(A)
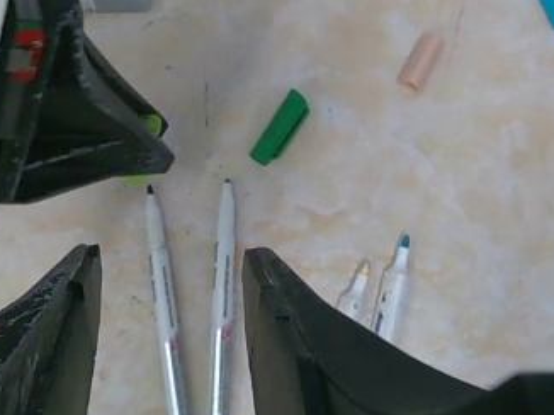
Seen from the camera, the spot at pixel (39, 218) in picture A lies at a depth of 35 cm.
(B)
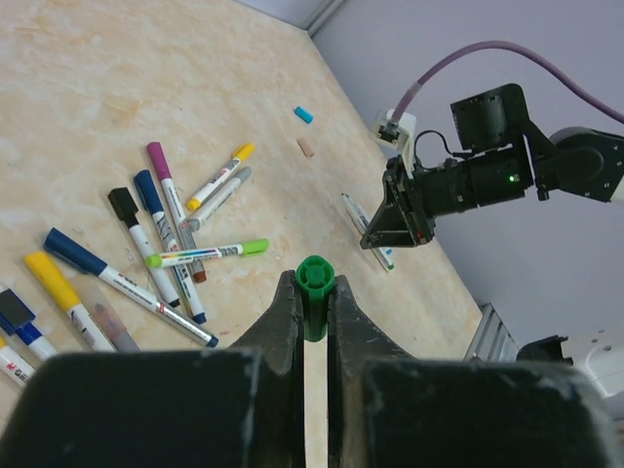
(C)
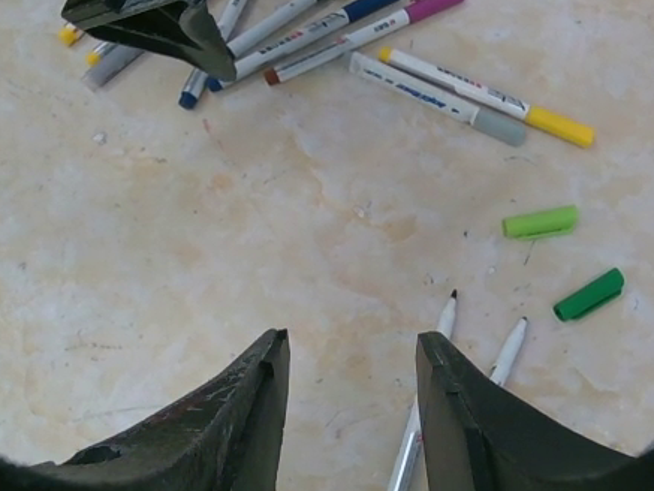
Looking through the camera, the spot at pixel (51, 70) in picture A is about 21 cm away.
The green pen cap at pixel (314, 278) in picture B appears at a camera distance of 13 cm.
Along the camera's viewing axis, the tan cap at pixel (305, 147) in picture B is 56 cm out.
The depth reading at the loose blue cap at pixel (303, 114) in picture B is 60 cm.
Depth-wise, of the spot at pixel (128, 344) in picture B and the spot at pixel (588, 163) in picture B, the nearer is the spot at pixel (128, 344) in picture B.
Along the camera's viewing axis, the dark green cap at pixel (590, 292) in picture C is 31 cm out.
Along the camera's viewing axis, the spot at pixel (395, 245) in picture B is 49 cm out.
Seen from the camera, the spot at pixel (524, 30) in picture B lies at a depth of 67 cm.
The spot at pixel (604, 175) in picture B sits 35 cm from the camera.
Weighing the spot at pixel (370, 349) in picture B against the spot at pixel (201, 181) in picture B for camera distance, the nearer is the spot at pixel (370, 349) in picture B.
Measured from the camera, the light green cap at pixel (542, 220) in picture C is 33 cm away.
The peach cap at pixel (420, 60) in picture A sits 36 cm from the camera.
